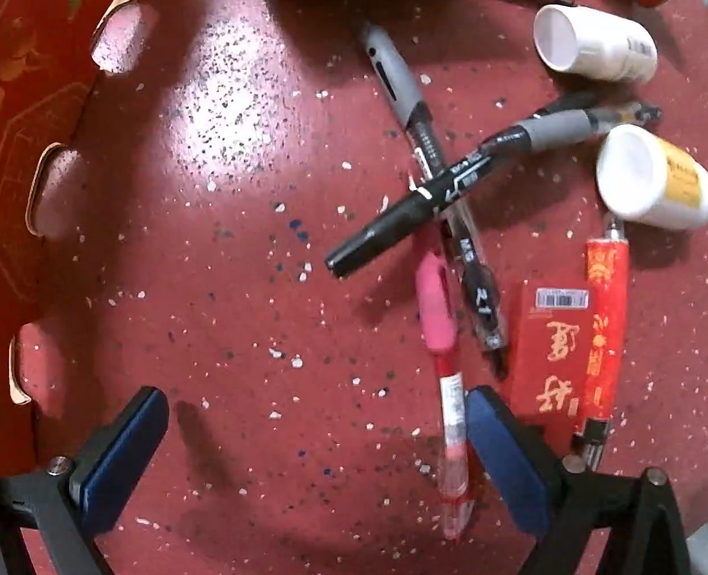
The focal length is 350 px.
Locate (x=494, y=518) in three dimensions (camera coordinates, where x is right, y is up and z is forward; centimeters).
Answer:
(6.2, -9.6, 11.7)

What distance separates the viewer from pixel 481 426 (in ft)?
0.318

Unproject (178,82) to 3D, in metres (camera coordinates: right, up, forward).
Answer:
(-0.062, 0.076, 0.101)

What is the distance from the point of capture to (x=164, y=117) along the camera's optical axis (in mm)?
102

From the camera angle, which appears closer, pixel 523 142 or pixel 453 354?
pixel 523 142

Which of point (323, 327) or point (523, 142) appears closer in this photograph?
point (523, 142)

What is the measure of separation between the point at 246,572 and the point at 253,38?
21.9 cm

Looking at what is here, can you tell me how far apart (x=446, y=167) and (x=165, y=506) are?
0.538ft

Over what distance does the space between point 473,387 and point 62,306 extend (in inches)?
6.20

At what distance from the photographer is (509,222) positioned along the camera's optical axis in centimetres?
11.0

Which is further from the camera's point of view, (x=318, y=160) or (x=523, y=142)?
(x=318, y=160)

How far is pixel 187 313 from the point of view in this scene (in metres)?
0.106

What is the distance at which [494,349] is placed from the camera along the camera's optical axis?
0.354ft

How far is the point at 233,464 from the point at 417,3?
0.189 meters

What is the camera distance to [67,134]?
0.095 metres

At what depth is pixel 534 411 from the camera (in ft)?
0.342

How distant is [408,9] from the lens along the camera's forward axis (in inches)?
4.08

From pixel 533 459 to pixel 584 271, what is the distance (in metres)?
0.077

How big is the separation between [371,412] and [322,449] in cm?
2.1

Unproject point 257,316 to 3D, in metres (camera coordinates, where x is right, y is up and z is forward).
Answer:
(-0.030, -0.009, 0.107)

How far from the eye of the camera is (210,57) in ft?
0.332
